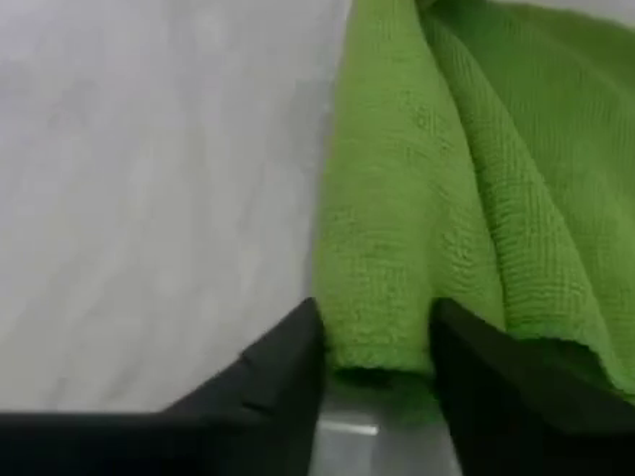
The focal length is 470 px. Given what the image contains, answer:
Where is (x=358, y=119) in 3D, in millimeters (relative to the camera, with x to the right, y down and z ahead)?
(11, -32, 126)

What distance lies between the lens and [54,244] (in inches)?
4.27

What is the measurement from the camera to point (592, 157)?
15.4 cm

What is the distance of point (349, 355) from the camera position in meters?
0.092

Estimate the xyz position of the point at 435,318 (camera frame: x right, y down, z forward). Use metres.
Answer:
(0.025, 0.017, 0.098)

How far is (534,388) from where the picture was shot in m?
0.064

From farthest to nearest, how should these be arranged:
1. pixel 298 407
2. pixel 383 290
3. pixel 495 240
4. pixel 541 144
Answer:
pixel 541 144
pixel 495 240
pixel 383 290
pixel 298 407

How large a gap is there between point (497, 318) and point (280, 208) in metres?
0.061

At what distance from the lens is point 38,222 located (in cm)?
11.0

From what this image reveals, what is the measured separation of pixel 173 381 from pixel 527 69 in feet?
0.524

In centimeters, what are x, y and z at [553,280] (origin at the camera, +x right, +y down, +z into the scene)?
(5.9, 1.1, 11.4)

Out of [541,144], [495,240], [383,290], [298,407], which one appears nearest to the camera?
[298,407]

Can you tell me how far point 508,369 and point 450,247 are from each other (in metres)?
0.048

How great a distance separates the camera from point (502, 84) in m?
0.165

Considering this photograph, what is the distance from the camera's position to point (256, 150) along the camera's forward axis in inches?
5.07

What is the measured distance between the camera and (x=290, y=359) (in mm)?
73

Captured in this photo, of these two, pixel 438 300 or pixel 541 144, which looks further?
pixel 541 144

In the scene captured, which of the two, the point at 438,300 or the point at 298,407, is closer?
the point at 298,407

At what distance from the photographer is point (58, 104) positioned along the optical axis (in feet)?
0.414

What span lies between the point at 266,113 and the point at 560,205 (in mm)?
94

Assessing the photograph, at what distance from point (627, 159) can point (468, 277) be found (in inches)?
3.55

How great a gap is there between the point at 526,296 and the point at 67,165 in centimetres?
12.0

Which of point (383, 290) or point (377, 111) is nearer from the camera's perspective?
point (383, 290)
